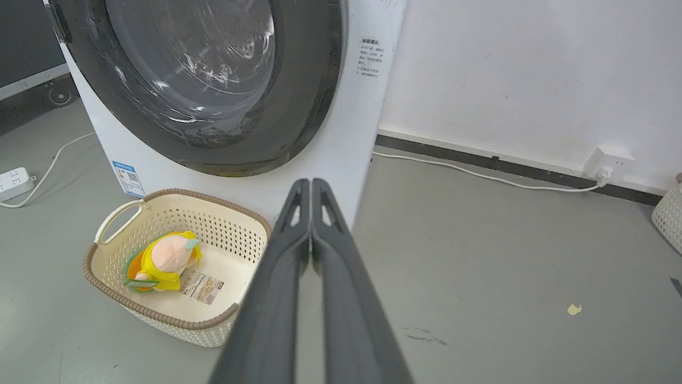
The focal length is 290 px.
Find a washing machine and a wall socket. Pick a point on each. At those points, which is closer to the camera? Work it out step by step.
Washing machine: pixel (229, 52), depth ~ 47.4 cm
Wall socket: pixel (612, 157), depth ~ 79.0 cm
Compare the depths: 47.4 < 79.0
Answer: washing machine
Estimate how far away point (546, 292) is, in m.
0.64
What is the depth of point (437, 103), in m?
0.91
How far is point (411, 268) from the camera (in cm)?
67.9
